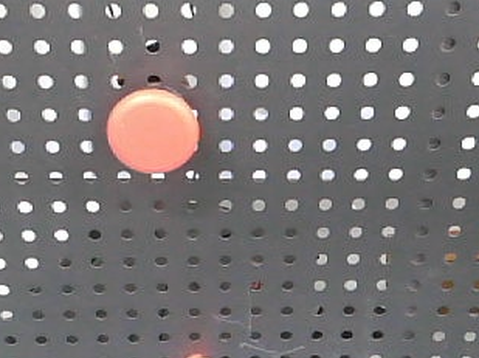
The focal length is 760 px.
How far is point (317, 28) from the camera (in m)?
0.323
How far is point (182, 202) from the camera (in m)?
0.362
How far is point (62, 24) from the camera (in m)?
0.321
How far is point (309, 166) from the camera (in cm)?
35.2
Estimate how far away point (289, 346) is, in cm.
40.0
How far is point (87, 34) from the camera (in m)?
0.323
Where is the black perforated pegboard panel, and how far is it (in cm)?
(95, 171), 35.3 cm
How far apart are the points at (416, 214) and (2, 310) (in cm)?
21.1
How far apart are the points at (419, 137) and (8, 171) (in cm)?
18.8
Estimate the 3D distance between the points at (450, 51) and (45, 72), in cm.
17.5
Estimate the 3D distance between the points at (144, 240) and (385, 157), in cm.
12.1
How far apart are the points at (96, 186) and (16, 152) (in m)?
0.040
